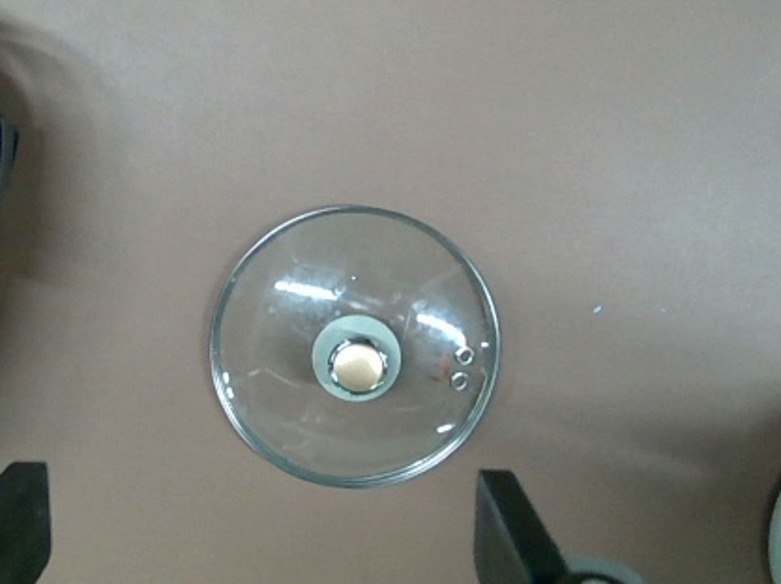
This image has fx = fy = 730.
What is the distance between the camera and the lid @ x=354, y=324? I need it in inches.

23

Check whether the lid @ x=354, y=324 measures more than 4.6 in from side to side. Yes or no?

yes

